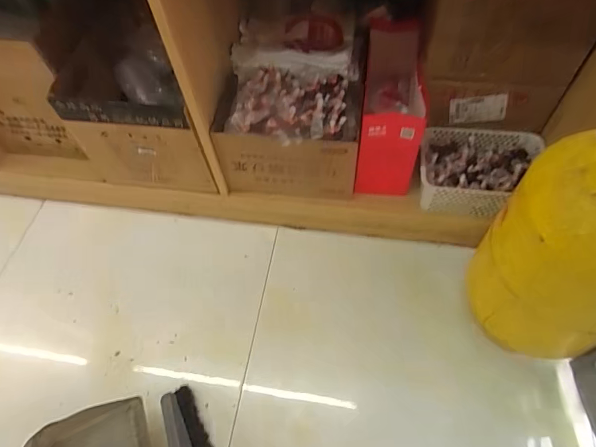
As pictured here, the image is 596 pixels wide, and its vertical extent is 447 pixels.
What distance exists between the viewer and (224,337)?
1.06m

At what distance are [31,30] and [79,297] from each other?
73.3cm

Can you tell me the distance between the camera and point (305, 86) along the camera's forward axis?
89.1 cm

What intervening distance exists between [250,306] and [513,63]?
2.853 ft

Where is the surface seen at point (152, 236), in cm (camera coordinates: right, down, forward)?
(-44.2, 4.1, 120.8)

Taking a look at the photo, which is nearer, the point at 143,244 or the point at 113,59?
the point at 113,59

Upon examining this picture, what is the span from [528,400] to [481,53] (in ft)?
2.60

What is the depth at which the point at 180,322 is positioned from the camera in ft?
3.52

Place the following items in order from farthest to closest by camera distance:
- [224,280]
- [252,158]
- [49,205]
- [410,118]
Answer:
[49,205]
[224,280]
[252,158]
[410,118]

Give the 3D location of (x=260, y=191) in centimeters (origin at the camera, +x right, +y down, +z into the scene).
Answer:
(-10.1, -8.7, 107.5)

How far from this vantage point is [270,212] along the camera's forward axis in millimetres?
1148

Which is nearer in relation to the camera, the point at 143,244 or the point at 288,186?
the point at 288,186

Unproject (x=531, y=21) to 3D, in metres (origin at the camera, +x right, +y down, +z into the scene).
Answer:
(0.463, -0.401, 0.792)

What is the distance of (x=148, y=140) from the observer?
3.170 feet

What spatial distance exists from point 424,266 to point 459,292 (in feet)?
0.36

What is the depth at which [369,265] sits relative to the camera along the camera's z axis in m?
1.14

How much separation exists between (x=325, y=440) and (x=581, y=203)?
72.0cm

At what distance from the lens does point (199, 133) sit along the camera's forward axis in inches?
35.90

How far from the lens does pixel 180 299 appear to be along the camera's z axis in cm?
111.2

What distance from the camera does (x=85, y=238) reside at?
121.8 centimetres

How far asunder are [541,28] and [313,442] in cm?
101.0

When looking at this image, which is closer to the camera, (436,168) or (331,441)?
(331,441)

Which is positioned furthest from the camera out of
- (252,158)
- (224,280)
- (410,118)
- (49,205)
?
(49,205)
